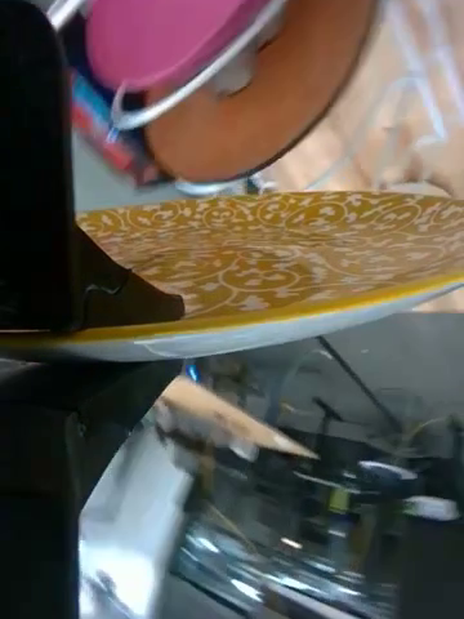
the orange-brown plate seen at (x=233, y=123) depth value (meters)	0.32
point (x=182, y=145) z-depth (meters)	0.34
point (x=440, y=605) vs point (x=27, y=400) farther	point (x=440, y=605)
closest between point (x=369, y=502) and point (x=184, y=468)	point (x=369, y=502)
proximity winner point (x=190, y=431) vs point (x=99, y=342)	point (x=99, y=342)
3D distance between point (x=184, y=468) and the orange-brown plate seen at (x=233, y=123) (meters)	4.47
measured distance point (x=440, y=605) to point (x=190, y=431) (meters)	2.60
